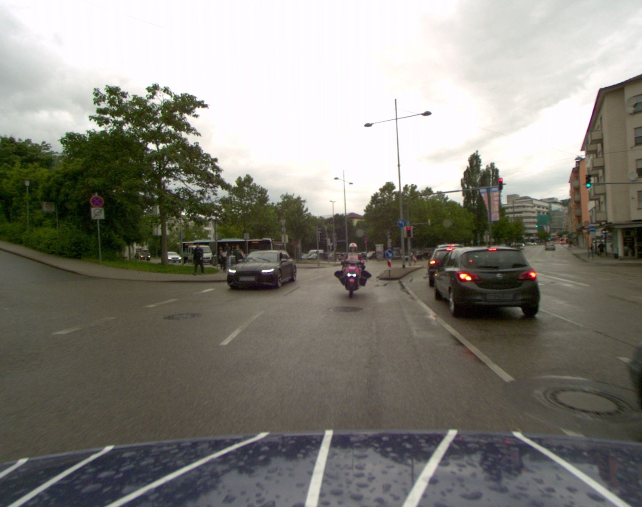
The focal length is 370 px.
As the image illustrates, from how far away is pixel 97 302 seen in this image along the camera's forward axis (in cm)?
1113

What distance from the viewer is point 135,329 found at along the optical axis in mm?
7566

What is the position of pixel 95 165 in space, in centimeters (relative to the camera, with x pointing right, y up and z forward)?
(-1320, 514, 2171)

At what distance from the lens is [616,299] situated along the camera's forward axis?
32.8ft

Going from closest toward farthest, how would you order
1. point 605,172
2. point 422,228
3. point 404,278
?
point 404,278 < point 605,172 < point 422,228

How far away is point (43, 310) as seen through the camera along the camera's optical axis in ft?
32.6

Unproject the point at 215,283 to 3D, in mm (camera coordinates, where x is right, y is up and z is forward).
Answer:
(-4833, -1370, 16950)

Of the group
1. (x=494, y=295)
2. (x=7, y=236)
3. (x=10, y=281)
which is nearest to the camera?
(x=494, y=295)

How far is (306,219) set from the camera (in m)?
48.3

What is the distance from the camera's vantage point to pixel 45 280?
1524 centimetres

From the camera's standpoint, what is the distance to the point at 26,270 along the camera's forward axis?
57.7 ft

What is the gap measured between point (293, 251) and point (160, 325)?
55.6 metres

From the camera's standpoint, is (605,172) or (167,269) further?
(605,172)

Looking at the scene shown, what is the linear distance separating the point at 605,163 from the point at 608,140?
3288mm

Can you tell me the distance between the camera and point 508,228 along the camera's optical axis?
6845 centimetres

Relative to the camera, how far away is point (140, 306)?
1062 centimetres

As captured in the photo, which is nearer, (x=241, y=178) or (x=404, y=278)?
(x=404, y=278)

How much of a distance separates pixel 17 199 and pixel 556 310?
114 ft

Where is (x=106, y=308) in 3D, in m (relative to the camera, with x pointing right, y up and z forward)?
(-5.79, -1.49, 10.11)

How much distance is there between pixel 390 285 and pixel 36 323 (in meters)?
11.5

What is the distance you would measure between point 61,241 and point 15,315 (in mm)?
15481

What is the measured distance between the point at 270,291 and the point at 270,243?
28856mm
